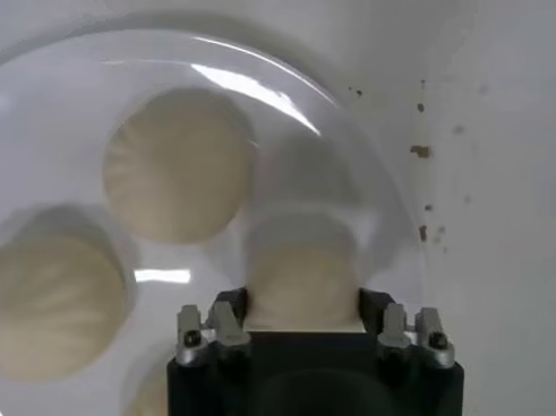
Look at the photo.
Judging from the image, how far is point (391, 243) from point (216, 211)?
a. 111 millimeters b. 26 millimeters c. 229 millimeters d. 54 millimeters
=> a.
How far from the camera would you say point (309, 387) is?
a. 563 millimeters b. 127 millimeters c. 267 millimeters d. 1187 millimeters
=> b.
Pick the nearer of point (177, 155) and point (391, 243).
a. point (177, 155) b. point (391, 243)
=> a.
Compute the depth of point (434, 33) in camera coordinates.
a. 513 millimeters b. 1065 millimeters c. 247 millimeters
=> c.
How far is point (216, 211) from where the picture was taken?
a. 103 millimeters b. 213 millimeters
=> b.
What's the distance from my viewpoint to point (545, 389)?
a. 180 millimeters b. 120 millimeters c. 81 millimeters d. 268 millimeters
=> d.
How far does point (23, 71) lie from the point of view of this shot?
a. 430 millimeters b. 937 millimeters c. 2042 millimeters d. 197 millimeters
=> d.
